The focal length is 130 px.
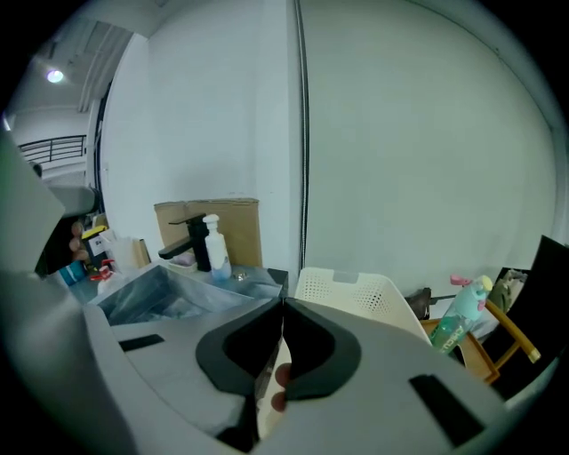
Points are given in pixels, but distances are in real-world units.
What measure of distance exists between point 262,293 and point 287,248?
0.489 ft

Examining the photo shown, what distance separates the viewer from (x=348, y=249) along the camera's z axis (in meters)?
0.56

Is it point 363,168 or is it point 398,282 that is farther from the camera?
point 398,282

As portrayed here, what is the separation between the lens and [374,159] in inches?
16.54

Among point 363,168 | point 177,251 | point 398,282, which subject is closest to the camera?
point 177,251

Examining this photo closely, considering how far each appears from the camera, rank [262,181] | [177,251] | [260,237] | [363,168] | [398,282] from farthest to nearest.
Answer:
1. [398,282]
2. [363,168]
3. [260,237]
4. [262,181]
5. [177,251]

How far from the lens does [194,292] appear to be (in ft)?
1.16

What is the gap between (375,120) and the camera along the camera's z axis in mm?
367

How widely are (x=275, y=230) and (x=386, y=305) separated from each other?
37.3cm

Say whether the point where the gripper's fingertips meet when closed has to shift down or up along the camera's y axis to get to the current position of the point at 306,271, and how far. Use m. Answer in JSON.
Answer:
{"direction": "down", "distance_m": 0.061}

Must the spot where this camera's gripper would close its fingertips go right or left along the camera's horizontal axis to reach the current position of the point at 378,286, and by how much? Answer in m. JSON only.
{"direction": "right", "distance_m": 0.275}

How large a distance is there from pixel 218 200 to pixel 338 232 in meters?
0.47

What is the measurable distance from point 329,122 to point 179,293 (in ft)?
2.83

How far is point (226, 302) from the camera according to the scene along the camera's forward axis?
0.32 meters

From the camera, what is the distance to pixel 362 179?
456 mm

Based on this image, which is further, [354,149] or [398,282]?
[398,282]

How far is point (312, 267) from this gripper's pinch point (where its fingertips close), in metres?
0.55

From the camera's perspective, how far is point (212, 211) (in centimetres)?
41.0

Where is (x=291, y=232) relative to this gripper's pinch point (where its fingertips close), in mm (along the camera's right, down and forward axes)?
(26, -46, 292)

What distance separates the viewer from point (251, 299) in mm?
282

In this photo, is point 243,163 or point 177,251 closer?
point 177,251

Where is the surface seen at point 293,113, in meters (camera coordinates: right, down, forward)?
(0.027, -0.347, 0.322)

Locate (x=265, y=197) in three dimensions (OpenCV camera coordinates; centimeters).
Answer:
(-5.3, -9.0, 36.1)

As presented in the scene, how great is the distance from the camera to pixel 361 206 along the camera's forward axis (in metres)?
0.49

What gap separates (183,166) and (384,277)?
789 millimetres

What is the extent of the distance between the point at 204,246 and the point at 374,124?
0.73 meters

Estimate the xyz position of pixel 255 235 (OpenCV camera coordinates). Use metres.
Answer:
(-0.086, 0.017, 0.391)
